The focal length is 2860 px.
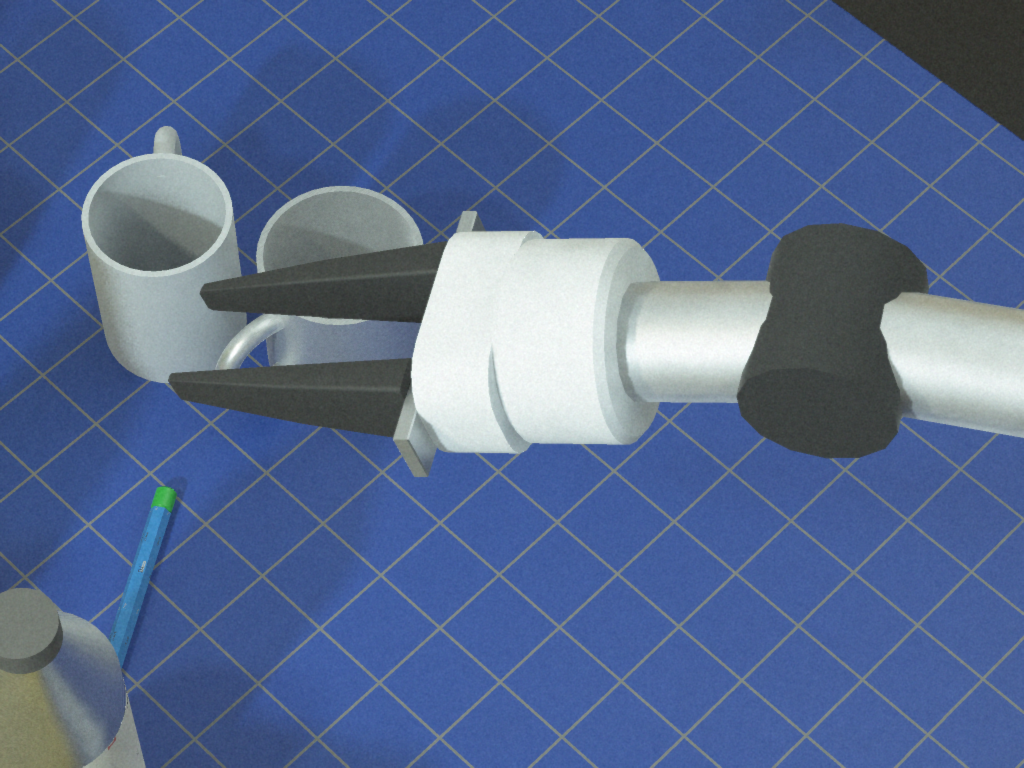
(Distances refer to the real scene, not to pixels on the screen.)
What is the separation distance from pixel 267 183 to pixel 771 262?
1.577ft

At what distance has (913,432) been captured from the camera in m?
1.33

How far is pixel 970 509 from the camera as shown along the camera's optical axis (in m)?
1.31

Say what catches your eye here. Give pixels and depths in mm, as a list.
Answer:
- mug (161, 234): 1346 mm

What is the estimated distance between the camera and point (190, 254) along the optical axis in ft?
4.46

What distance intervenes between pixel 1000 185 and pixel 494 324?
50.6cm

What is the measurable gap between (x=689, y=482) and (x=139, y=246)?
282 mm

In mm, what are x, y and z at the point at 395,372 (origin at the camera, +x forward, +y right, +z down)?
(986, -40, -4)

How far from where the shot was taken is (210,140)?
141.2cm

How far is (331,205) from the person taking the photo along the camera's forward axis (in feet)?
4.30

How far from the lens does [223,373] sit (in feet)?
3.35

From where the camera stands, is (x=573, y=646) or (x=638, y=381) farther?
(x=573, y=646)

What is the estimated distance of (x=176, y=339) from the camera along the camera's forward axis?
4.287 ft

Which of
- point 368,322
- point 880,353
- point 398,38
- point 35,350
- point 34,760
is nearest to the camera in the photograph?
point 880,353

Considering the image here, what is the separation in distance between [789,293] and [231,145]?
530 millimetres

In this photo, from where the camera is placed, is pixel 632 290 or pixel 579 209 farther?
pixel 579 209

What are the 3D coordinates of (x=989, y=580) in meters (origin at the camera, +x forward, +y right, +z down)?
(1.288, 0.215, 0.089)

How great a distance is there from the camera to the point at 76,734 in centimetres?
110.6
